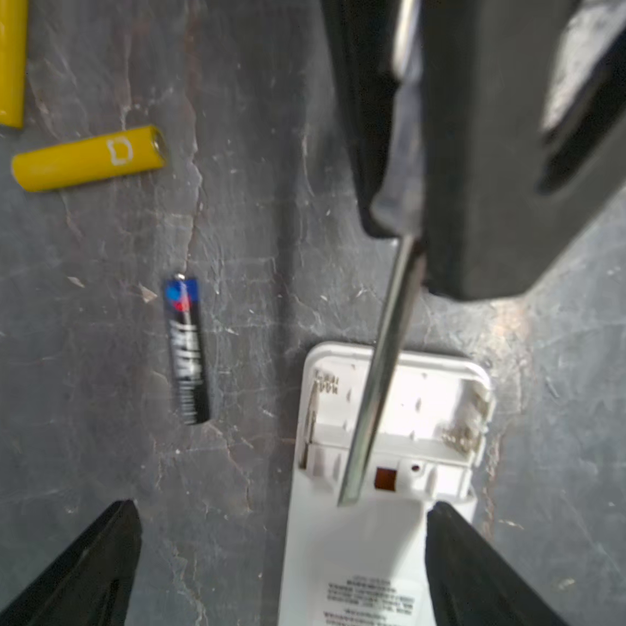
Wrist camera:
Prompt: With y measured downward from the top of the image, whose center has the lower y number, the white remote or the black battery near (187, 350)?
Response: the black battery

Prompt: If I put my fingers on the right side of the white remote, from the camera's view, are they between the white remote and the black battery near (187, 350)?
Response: no

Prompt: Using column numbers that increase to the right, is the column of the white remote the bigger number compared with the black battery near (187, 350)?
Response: yes

